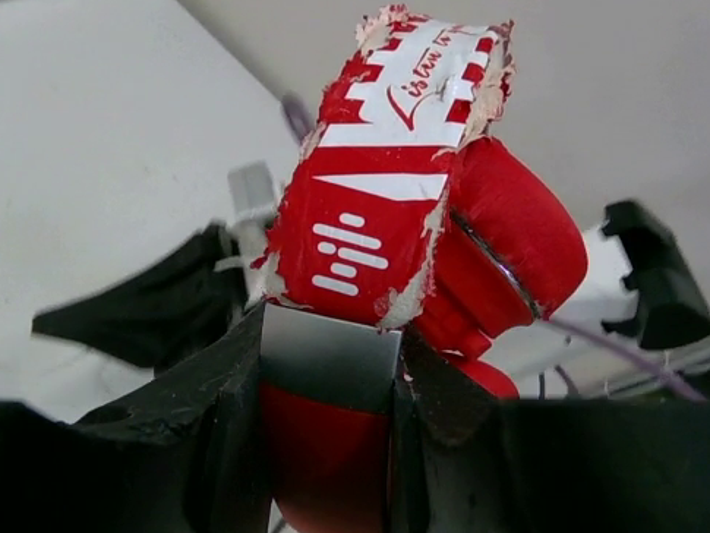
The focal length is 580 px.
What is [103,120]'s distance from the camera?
0.732m

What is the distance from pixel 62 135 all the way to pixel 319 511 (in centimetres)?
70.4

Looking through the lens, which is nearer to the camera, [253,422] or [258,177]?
[253,422]

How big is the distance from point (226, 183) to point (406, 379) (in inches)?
28.91

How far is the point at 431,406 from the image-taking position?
80 millimetres

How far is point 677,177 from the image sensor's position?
716mm

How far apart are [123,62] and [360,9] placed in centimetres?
34.3

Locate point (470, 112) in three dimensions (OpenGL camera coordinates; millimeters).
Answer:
(21, 28, -101)

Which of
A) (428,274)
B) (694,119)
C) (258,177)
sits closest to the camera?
(428,274)

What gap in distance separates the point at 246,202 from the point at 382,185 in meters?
0.252

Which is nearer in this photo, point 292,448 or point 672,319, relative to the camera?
point 292,448

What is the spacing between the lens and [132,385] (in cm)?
59.4

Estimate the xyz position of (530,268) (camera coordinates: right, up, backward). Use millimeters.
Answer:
(42, 0, -138)

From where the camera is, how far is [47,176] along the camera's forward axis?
25.71 inches

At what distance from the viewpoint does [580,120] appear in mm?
737

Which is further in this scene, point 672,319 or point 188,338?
point 672,319

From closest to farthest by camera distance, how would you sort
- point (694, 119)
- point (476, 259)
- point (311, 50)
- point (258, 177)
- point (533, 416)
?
point (533, 416) → point (476, 259) → point (258, 177) → point (694, 119) → point (311, 50)

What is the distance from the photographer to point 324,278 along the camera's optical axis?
0.097m

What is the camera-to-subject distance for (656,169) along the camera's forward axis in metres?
0.722

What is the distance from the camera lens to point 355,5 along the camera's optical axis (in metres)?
0.803

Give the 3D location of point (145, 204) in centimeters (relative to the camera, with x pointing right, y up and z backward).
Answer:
(-25.9, 7.7, -70.7)

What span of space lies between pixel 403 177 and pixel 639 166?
738 mm

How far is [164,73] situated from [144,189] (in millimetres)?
218
